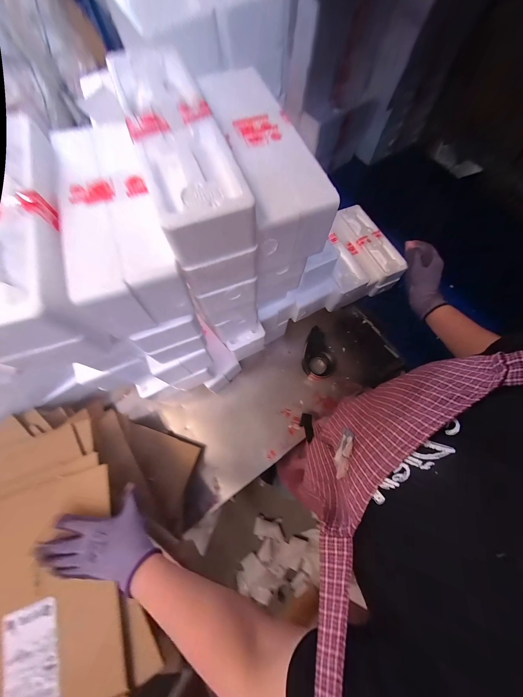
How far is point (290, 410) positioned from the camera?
0.677 metres

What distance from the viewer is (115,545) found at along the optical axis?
352mm

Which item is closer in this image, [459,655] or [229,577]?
[459,655]

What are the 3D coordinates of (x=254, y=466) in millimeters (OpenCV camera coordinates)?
(-21, 331, 632)

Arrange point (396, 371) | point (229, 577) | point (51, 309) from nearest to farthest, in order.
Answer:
point (51, 309)
point (396, 371)
point (229, 577)

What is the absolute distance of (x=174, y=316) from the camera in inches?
11.86

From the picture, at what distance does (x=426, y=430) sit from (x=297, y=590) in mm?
1550

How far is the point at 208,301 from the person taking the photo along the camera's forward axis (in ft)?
1.037

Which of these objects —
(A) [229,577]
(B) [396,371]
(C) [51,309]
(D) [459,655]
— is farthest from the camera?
(A) [229,577]

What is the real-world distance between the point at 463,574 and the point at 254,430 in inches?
18.35

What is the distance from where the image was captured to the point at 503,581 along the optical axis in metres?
0.305

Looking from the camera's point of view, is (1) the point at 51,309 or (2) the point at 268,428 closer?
(1) the point at 51,309

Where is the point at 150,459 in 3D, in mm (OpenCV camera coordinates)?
(-292, 293, 593)

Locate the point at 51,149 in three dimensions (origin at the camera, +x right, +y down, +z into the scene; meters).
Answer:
(-0.280, -0.265, 0.300)

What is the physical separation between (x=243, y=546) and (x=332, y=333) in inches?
50.76

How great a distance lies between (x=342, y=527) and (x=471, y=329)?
43.4 cm

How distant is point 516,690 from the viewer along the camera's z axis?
9.12 inches

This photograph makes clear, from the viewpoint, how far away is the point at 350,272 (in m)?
0.603

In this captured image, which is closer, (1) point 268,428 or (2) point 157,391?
(2) point 157,391

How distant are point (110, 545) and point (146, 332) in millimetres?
343

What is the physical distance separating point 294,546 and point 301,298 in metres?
1.409

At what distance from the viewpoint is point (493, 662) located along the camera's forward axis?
0.249 m

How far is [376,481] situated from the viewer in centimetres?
21.4
